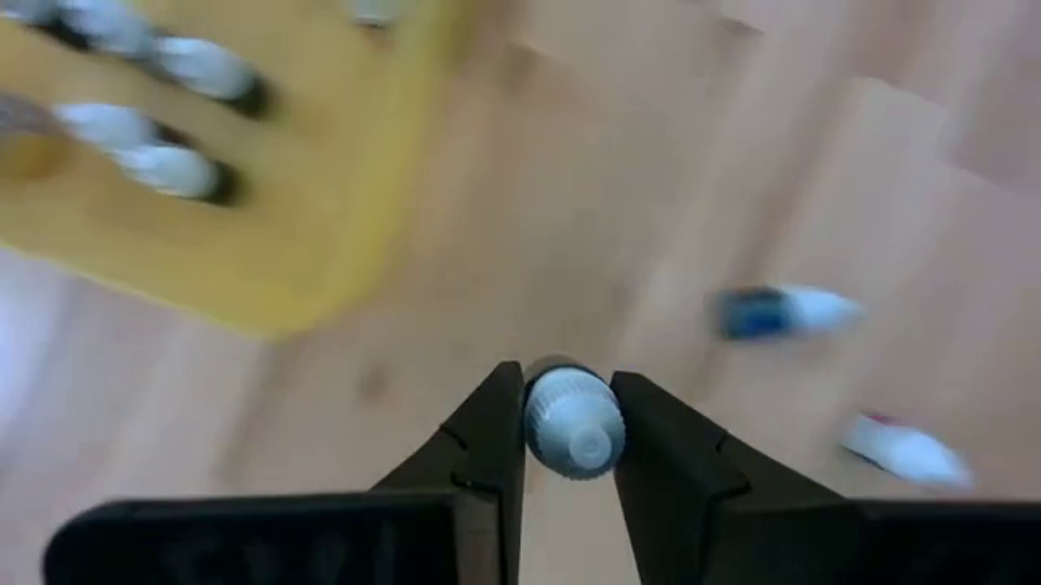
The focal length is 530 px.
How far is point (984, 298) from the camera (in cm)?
20.5
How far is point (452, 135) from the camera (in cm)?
22.0
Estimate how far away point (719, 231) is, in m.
0.21
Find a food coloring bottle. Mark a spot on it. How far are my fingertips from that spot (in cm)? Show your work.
Where the fingertips would meet: pixel (574, 389), depth ≈ 11.0 cm
Food coloring bottle: pixel (571, 418), depth ≈ 8.4 cm
Ahead = object depth − fingertip depth = 8.4 − 11.0 = -2.6 cm
Right of the fingertips ≈ -0.3 cm
Down from the fingertips ≈ 0.0 cm
Distance = √(ahead² + right² + down²) = √((-2.6)² + (-0.3)² + 0.0²) = 2.6 cm
